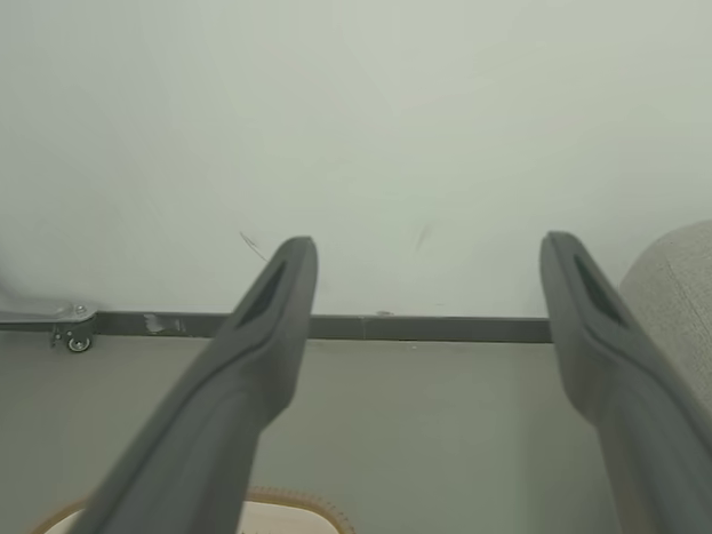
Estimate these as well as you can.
Of the spot at pixel (656, 505) and the spot at pixel (382, 145), the one nearer the lens is the spot at pixel (656, 505).
From where the picture was taken, the spot at pixel (344, 46) is about 700 mm away.
The picture puts the spot at pixel (73, 120) at a depth of 831 mm.
From the viewpoint of this photo, the spot at pixel (220, 287) is 942 mm away.
Between the spot at pixel (672, 52) and the spot at pixel (245, 38), the object deeper in the scene is the spot at pixel (245, 38).
The distance of the spot at pixel (245, 38) from the spot at pixel (220, 287) is about 399 mm.
Measured in 3D, the distance from the spot at pixel (382, 145) to the spot at pixel (73, 120) is 445 mm.
The distance separating the spot at pixel (656, 505) and the spot at pixel (672, 52) is roughly 707 mm.
